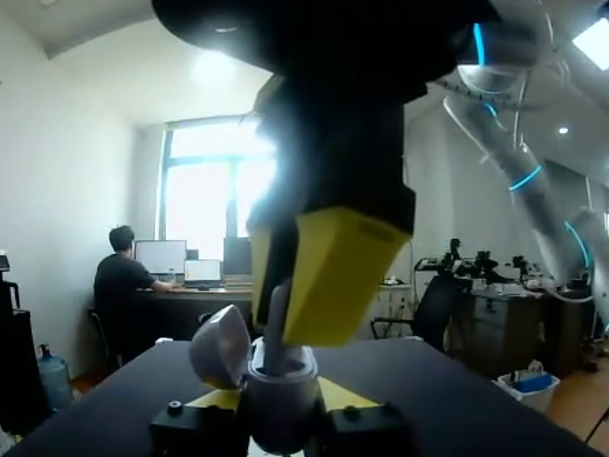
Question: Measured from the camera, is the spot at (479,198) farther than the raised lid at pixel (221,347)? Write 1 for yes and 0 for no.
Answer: 1

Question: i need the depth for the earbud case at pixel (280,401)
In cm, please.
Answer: 8.1 cm.

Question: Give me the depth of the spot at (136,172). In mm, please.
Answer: 2887 mm.

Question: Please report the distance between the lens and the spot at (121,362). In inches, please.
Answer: 65.8 in.

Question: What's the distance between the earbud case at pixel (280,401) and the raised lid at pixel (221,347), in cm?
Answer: 2.7 cm.

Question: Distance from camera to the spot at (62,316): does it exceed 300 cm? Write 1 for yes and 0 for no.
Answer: 0

